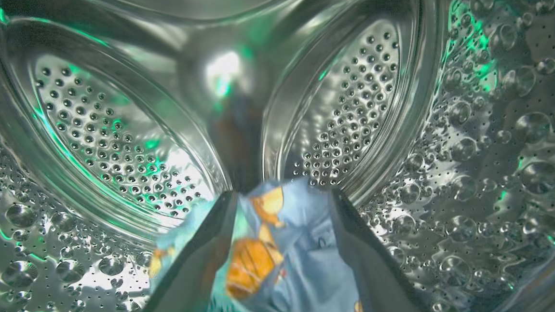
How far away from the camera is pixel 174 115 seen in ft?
0.898

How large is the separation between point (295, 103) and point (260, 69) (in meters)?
0.059

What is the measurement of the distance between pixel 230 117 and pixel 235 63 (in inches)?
2.27

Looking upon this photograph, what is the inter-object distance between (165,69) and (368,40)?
234 millimetres

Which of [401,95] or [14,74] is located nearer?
[14,74]

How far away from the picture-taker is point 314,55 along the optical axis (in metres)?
0.278

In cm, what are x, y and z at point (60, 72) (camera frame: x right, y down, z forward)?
(-22.6, -8.7, 24.2)

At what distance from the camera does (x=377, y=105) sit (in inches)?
12.83

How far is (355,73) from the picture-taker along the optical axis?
0.305m

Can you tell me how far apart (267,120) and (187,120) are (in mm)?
92

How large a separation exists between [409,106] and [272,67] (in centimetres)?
18.4

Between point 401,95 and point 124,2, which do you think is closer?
point 124,2

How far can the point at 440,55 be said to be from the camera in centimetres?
26.9

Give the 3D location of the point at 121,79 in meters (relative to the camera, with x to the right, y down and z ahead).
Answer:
(-0.167, -0.081, 0.253)

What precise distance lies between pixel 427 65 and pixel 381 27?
72 millimetres

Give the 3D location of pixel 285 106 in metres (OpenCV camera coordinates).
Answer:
(0.009, -0.059, 0.289)

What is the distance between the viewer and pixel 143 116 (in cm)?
27.3

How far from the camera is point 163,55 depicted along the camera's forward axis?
0.243 metres

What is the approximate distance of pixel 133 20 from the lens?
0.225 meters

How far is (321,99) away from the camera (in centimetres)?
30.7
